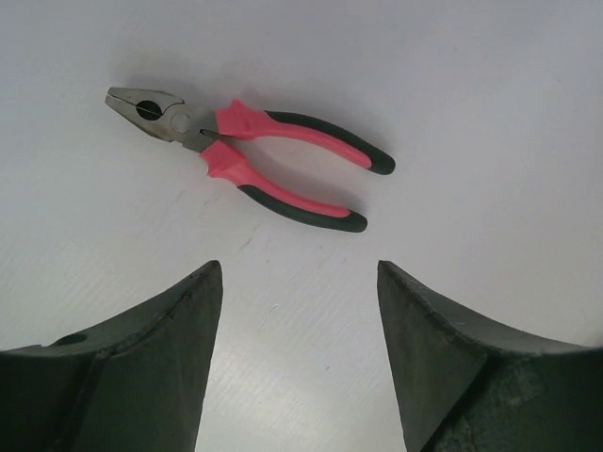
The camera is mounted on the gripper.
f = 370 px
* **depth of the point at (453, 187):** 24.3 cm
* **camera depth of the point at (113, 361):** 6.7 cm
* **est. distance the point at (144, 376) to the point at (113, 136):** 16.6 cm
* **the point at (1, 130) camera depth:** 19.4 cm
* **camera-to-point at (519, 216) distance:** 25.6 cm
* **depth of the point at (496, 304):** 26.6 cm
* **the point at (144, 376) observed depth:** 8.0 cm
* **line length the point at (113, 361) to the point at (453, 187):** 22.8 cm
